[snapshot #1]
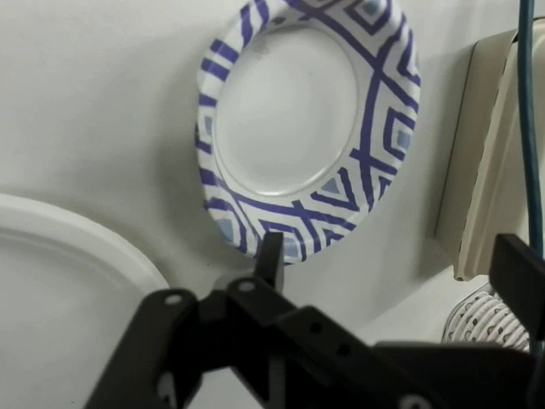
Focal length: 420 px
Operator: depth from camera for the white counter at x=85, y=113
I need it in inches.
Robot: Approximately 7.1 inches.
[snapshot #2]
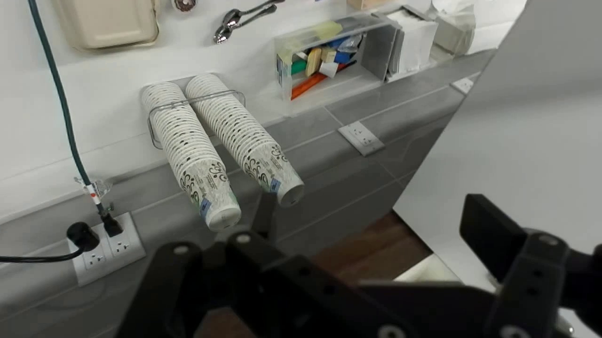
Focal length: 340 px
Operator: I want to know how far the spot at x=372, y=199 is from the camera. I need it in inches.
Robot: Maybe 30.4 inches.
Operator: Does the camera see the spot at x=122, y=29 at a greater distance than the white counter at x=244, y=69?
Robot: No.
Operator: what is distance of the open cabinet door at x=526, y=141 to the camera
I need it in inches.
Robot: Looks like 9.0 inches.
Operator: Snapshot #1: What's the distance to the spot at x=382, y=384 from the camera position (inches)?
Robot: Somewhere near 2.8 inches.
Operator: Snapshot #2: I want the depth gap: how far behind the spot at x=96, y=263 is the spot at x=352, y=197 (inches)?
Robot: 5.7 inches, approximately.
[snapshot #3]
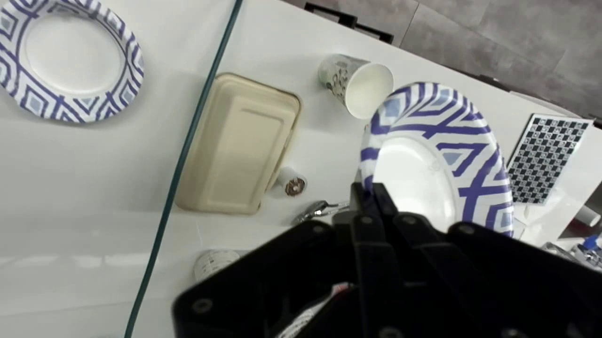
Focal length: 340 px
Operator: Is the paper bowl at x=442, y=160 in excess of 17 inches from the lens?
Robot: No.
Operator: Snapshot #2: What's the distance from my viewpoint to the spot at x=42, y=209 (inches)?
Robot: I'd estimate 28.0 inches.
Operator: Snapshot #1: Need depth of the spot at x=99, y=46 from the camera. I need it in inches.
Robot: It's about 6.8 inches away.
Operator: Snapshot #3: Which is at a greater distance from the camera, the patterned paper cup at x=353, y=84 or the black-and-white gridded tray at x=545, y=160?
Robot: That's the black-and-white gridded tray.
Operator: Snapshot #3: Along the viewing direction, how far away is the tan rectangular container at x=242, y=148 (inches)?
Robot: About 20.4 inches from the camera.
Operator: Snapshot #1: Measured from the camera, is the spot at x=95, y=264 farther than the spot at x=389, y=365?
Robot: Yes.
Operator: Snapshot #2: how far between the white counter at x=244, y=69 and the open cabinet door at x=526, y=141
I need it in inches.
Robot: About 29.7 inches apart.
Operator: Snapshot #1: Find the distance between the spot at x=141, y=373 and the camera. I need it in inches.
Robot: It's about 3.4 inches away.
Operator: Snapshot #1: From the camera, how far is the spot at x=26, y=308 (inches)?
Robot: Around 7.8 inches.
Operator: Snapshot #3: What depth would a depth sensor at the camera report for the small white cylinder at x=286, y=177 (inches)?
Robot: Its depth is about 24.9 inches.
